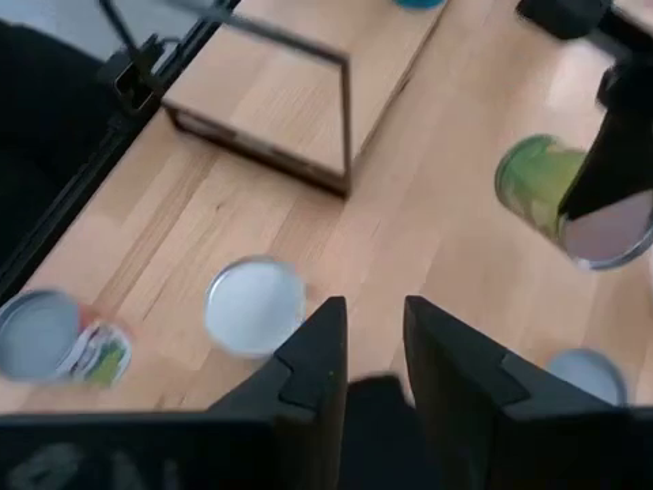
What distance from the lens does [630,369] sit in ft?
1.166

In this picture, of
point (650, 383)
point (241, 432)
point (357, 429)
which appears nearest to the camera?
point (241, 432)

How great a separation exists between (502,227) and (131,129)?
385 millimetres

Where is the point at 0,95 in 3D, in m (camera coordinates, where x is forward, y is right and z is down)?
(0.629, -0.457, -0.209)

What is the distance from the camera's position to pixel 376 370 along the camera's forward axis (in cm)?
36.6

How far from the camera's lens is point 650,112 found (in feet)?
0.636

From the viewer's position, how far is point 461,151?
44.2 centimetres

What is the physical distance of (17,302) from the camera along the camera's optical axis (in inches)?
12.43

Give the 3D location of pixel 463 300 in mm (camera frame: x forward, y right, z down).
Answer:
(385, 120, 48)

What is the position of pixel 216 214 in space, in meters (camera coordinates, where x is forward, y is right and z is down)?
(0.428, -0.104, -0.029)

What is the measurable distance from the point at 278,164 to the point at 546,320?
27.8cm

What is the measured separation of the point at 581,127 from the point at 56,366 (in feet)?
1.666

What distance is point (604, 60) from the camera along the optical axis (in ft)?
1.564

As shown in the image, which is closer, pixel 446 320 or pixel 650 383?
pixel 446 320

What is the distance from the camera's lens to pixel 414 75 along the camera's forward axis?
0.481 m

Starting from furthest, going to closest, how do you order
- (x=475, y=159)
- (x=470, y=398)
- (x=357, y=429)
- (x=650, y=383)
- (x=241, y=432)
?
1. (x=475, y=159)
2. (x=650, y=383)
3. (x=357, y=429)
4. (x=470, y=398)
5. (x=241, y=432)

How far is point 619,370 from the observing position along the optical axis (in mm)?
325

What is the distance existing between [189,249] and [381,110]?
0.220 metres

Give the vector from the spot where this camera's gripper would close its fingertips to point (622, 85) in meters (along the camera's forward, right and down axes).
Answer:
(0.085, 0.119, -0.090)

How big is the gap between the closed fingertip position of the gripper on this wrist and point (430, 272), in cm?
29.8

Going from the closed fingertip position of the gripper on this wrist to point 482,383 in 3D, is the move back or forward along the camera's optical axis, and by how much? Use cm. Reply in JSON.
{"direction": "back", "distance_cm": 4.4}

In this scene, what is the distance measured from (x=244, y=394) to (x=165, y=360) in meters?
0.349

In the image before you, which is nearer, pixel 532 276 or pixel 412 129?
pixel 532 276

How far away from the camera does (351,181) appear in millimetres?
405

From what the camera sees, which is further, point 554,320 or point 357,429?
point 554,320

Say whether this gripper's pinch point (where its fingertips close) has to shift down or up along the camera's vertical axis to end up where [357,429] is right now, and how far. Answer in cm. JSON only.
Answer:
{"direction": "down", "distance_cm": 11.4}

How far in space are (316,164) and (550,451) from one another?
35.9 cm
